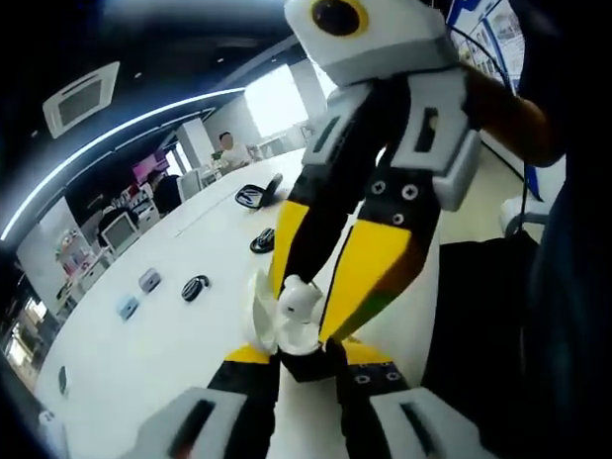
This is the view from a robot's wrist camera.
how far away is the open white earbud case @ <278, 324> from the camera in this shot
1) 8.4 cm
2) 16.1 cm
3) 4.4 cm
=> 1)
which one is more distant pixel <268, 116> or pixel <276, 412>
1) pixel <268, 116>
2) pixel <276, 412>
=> 1)
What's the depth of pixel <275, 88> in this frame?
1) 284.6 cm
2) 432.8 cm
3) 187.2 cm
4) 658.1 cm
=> 2)
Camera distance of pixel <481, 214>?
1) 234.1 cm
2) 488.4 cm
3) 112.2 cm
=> 3)
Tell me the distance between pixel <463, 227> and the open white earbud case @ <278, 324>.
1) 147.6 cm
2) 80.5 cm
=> 1)
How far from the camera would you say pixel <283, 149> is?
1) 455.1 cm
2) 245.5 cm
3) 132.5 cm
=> 1)
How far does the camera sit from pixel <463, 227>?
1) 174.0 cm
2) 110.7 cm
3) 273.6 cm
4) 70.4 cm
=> 2)
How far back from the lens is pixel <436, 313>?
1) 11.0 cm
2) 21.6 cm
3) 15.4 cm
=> 1)
